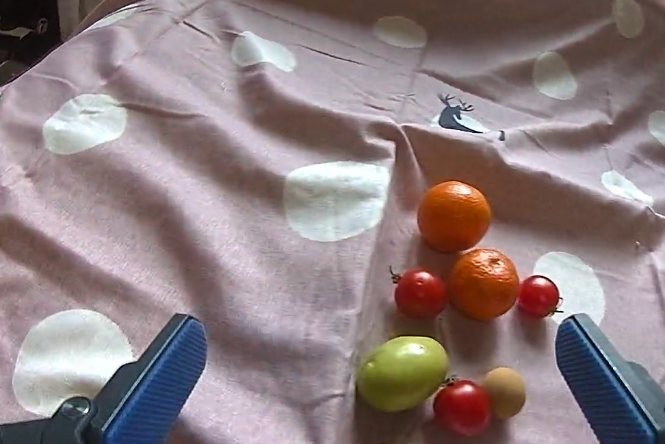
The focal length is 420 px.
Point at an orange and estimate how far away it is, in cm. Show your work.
Location: (454, 212)
Edges: (417, 216), (490, 216)
Size in the image = 490 - 417 = 73 px
Actual size ~ 4.7 cm
Depth = focal length * actual size / size in the image = 420 * 4.7 / 73 = 27.0 cm
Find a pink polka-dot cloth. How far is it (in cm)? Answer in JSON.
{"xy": [230, 154], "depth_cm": 26.0}
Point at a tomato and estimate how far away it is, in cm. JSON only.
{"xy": [462, 404], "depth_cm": 18.3}
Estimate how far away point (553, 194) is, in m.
0.32
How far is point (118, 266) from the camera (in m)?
0.19
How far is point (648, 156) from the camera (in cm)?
46.8
